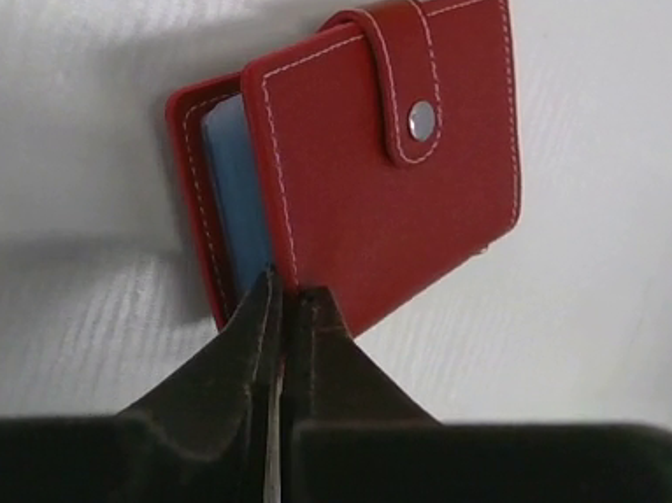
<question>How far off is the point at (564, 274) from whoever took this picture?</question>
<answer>The depth of the point at (564, 274) is 268 mm.</answer>
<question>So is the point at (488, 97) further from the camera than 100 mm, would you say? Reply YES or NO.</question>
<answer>YES.</answer>
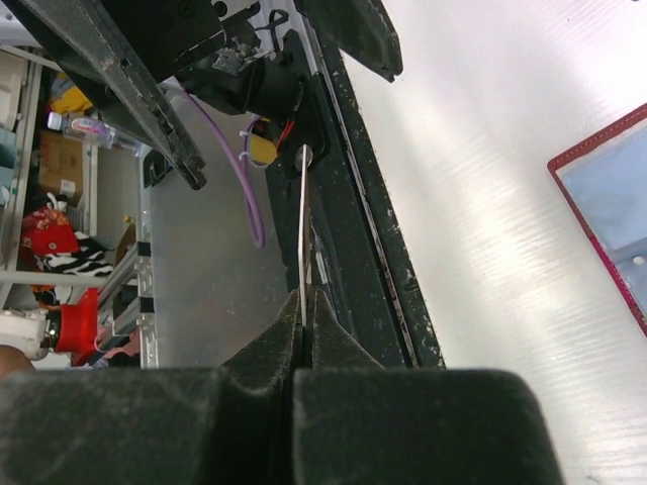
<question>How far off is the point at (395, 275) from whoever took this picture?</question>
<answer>The depth of the point at (395, 275) is 350 mm.</answer>
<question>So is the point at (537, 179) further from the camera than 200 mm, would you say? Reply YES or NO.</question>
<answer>YES.</answer>
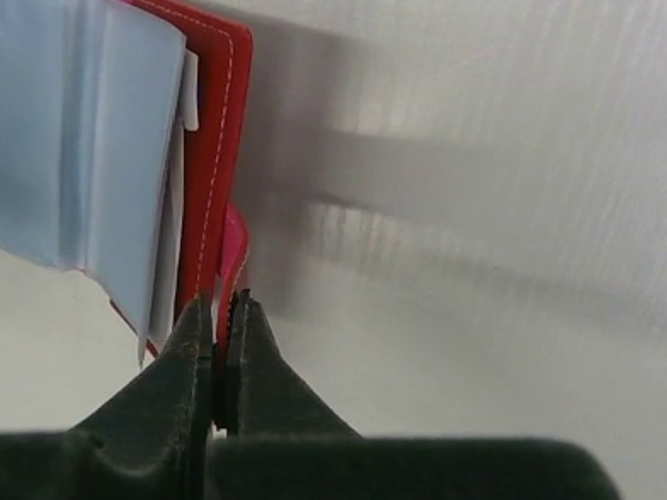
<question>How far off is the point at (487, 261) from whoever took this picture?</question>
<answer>The depth of the point at (487, 261) is 185 mm.</answer>
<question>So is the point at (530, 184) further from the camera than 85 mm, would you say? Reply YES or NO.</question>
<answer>YES.</answer>
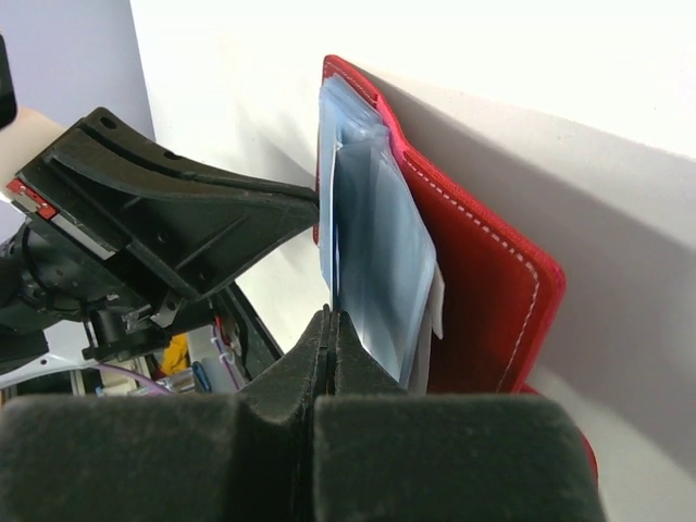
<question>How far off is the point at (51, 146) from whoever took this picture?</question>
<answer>The depth of the point at (51, 146) is 187 mm.</answer>
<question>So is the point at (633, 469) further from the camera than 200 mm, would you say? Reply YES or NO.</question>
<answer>NO.</answer>
